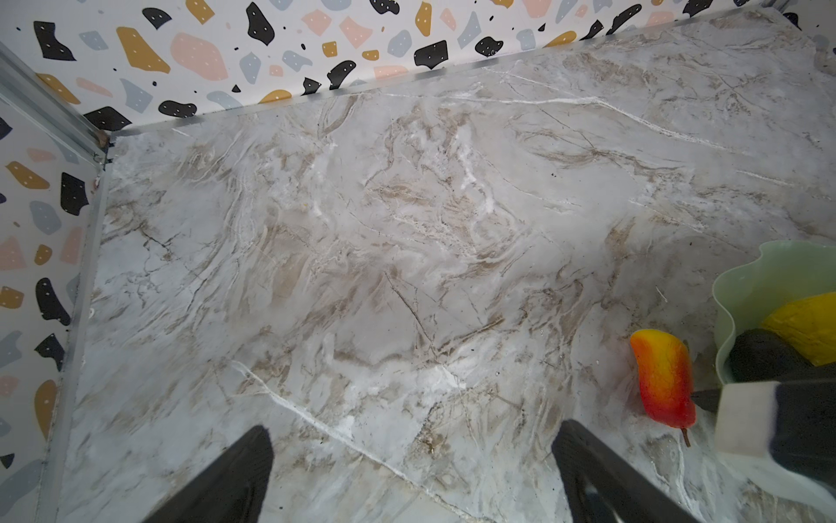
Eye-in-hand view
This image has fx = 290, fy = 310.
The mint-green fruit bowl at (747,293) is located 36.8cm from the end effector's fingertips.
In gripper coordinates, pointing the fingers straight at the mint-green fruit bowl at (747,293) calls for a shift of 32.0cm right and 5.2cm down.
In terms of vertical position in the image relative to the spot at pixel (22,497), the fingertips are further up.
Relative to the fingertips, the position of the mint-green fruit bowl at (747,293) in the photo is higher.
